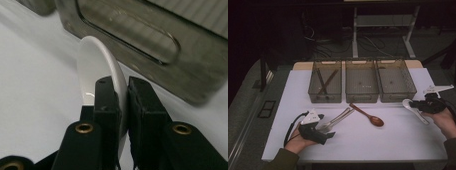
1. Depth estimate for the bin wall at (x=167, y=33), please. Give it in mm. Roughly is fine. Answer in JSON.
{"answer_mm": 127}
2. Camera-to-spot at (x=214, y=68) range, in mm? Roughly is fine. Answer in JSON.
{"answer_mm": 128}
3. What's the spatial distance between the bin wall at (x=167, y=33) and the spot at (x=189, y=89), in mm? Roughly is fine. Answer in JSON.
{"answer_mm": 52}
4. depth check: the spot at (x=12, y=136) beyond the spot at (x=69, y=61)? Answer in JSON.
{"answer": false}
